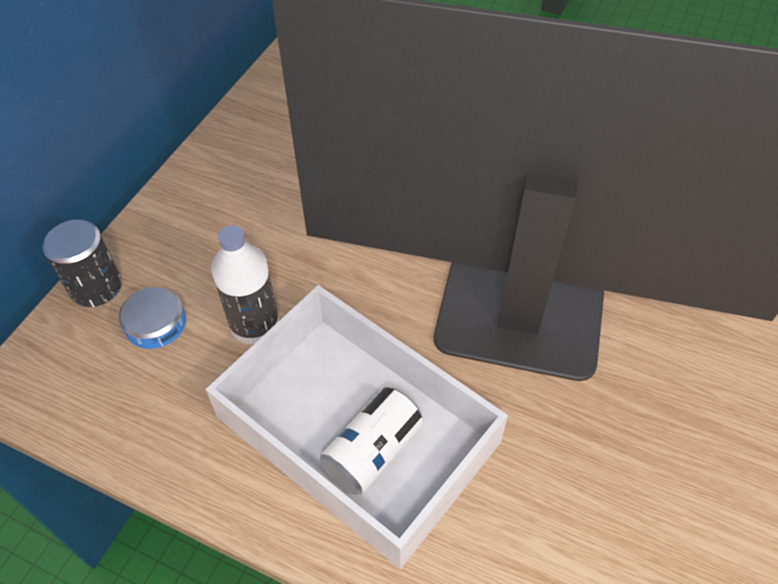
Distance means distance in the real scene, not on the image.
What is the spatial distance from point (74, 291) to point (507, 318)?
0.59 meters

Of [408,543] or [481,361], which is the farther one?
[481,361]

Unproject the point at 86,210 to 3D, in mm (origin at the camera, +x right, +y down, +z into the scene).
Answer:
(-472, -127, 1191)

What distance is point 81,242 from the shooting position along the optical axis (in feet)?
3.30

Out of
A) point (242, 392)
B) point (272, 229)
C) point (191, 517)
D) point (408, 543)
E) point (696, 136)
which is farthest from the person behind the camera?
point (272, 229)

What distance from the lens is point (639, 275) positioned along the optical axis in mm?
930

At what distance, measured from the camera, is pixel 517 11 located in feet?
9.02

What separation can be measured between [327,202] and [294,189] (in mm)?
265

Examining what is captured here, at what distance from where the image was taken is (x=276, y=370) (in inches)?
39.90

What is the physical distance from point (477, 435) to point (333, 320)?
245mm

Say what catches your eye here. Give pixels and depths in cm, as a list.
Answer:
- monitor (536, 165): 82.8 cm
- bottle (244, 286): 93.6 cm

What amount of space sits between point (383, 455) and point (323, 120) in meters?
0.39

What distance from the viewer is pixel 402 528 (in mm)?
889

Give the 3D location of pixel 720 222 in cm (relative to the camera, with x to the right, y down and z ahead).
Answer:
(36.0, -7.5, 83.0)

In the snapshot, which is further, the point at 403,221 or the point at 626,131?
the point at 403,221

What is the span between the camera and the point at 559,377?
1004mm

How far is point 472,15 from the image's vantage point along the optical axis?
2.297 ft

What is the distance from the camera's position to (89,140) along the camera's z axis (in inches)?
45.02
